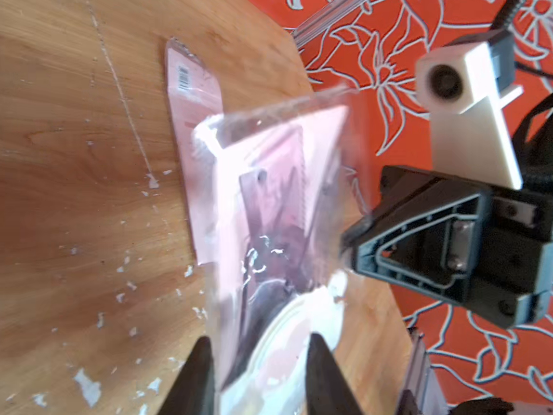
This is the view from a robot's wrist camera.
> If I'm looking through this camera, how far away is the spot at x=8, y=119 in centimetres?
18.8
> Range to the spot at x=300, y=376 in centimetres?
14.3
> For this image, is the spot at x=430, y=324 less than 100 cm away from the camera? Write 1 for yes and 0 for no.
1
